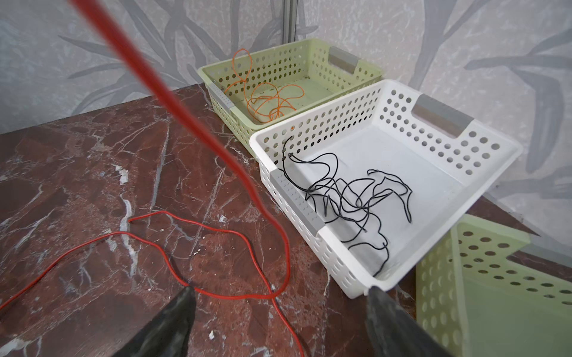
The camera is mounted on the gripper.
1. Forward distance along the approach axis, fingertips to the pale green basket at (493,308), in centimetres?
7.2
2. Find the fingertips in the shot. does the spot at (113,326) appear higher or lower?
lower
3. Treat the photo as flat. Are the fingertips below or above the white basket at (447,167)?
below
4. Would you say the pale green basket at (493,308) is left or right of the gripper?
right
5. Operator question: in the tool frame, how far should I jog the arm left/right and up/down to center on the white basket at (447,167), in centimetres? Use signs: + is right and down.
28.1, 4.4
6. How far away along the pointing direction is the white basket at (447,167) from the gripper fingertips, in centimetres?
23.7
